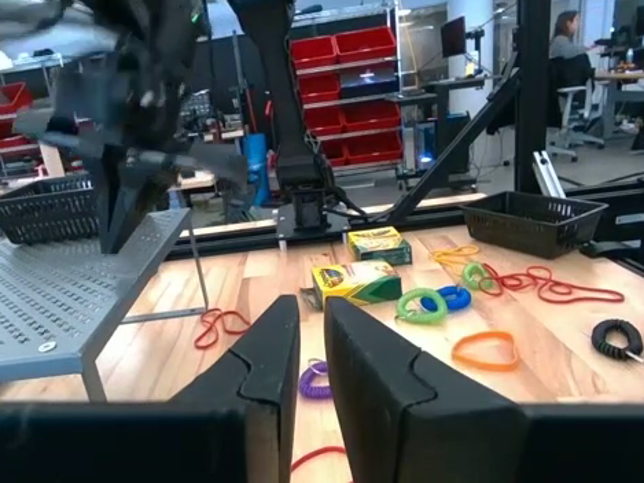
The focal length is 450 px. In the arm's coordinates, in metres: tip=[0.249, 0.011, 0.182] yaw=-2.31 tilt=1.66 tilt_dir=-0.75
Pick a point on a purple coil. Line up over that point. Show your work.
Purple coil: at (316, 393)
Going straight down, the gripper lands: below the image
Offset right in the image ≈ -0.004 m
Offset up in the image ≈ 0.241 m
Image right, in the arm's axes = (cos(yaw), sin(yaw)) = (cos(-2.31), sin(-2.31)) = (-0.674, -0.739)
Image up, in the arm's axes = (-sin(yaw), cos(yaw)) = (0.739, -0.674)
Move = offset right * image right + offset up * image up = -0.004 * (-0.674, -0.739) + 0.241 * (0.739, -0.674) = (0.181, -0.159) m
Goal = tip + move = (0.249, 0.011) + (0.181, -0.159) = (0.430, -0.148) m
Distance to move = sqrt(0.181^2 + (-0.159)^2) = 0.241 m
Lined up to begin with (within 0.02 m)? 0.241 >= 0.02, so no
